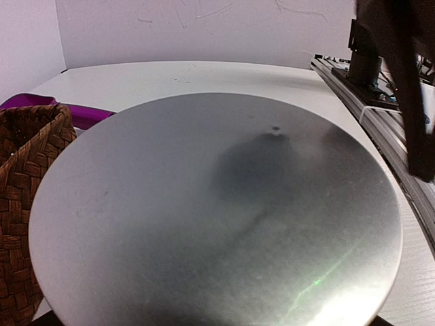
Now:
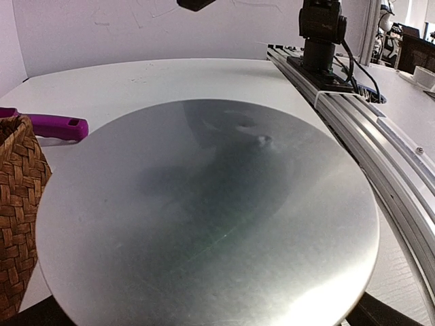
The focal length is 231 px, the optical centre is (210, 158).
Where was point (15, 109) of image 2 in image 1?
[53, 98]
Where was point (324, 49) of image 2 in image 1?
[371, 62]
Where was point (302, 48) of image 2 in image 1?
[347, 60]
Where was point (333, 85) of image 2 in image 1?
[379, 100]
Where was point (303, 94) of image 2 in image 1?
[348, 107]
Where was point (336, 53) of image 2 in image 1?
[382, 68]
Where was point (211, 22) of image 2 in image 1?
[256, 26]
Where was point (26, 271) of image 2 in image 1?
hidden
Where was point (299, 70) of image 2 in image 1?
[344, 82]
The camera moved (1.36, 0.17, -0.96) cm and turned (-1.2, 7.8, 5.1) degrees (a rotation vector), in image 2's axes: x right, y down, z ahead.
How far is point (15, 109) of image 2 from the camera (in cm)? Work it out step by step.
In image 1: (53, 98)
Lens distortion: too large to triangulate
Depth by eye ≈ 23.2 cm
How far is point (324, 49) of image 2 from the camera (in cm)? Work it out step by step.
In image 1: (371, 62)
Lens distortion: too large to triangulate
Depth by eye ≈ 36.3 cm
